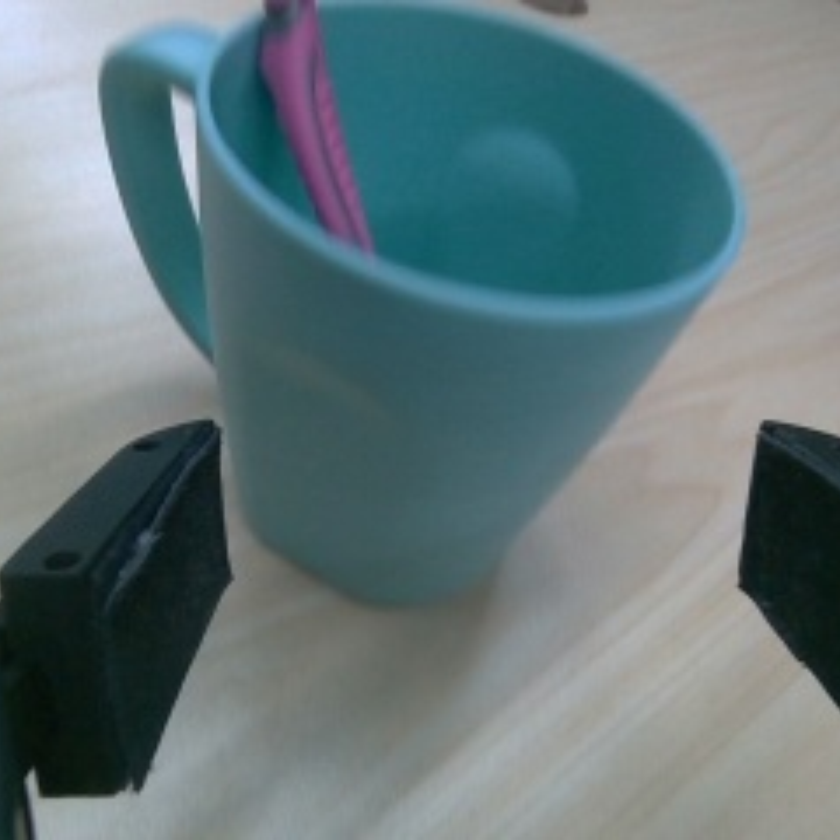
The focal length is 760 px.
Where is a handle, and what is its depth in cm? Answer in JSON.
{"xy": [159, 61], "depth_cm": 13.2}
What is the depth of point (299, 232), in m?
0.10
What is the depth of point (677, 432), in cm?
22.9
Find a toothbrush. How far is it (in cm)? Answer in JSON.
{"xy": [292, 57], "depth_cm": 12.3}
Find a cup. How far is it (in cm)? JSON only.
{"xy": [432, 365], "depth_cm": 10.6}
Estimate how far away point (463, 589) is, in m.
0.18
